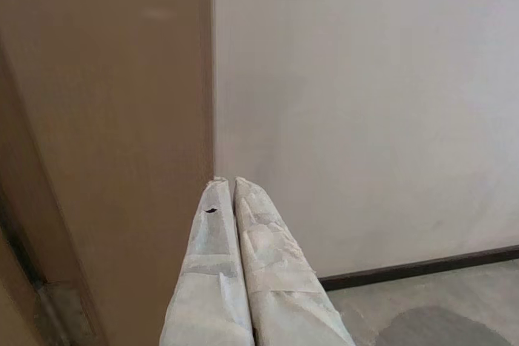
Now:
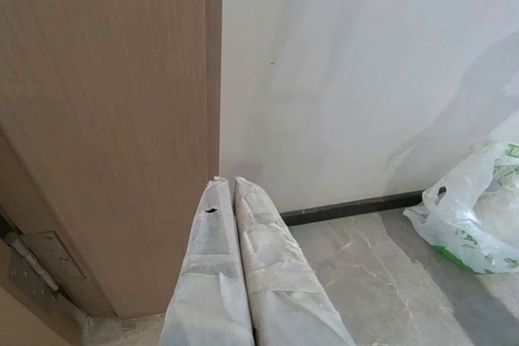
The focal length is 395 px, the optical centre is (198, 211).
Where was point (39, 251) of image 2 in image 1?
[59, 301]
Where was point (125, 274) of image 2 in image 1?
[133, 330]
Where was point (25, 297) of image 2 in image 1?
[43, 342]
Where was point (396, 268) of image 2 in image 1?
[389, 337]
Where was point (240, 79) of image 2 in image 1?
[233, 159]
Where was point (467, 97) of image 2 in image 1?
[425, 177]
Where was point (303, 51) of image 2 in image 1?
[282, 137]
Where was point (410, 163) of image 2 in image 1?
[388, 237]
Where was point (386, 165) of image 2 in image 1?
[367, 238]
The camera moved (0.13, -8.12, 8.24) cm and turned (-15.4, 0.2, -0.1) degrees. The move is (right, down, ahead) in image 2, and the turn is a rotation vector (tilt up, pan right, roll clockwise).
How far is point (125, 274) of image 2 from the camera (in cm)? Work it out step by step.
Same point in image 1: (133, 330)
Lens distortion: small
With the camera's turn undone = (133, 330) rotated by (15.4, -0.2, 0.1) degrees = (134, 220)
Shift in y = 220 - 274 = -54 px
Pixels from centre = 220 - 211 = 9 px
Depth = (focal length * move down - pixels from centre * move ahead) / shift = (395 * (-8.12) - 9 * 8.24) / (-54) = (-3207.4 - 74.16) / (-54) = -3281.56 / (-54) = 60.8 cm
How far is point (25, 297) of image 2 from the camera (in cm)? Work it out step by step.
Same point in image 1: (43, 342)
Lens distortion: small
With the camera's turn undone = (43, 342) rotated by (15.4, -0.2, 0.1) degrees = (49, 231)
Shift in y = 231 - 297 = -66 px
Pixels from centre = 231 - 211 = 20 px
Depth = (focal length * move down - pixels from centre * move ahead) / shift = (395 * (-8.12) - 20 * 8.24) / (-66) = (-3207.4 - 164.8) / (-66) = -3372.2 / (-66) = 51.1 cm
